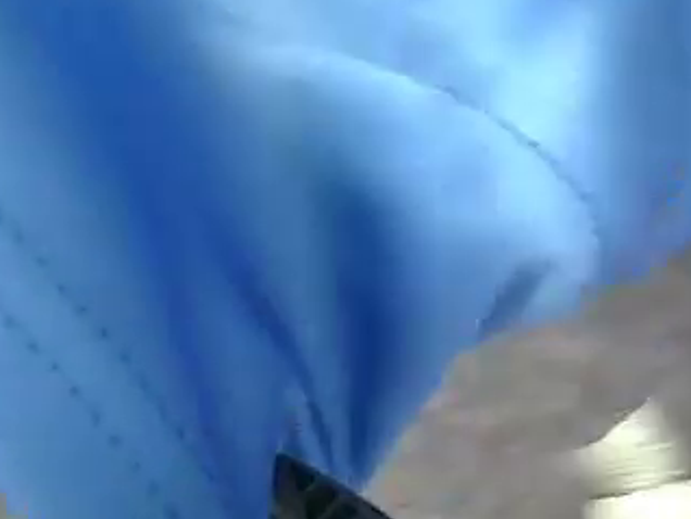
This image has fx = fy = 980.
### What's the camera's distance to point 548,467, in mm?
222 millimetres

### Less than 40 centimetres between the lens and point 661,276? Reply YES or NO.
YES

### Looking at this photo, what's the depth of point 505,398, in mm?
215 millimetres

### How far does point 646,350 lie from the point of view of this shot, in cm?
20.8 centimetres

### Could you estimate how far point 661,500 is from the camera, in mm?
218 millimetres

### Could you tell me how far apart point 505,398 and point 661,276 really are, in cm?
4.2 centimetres

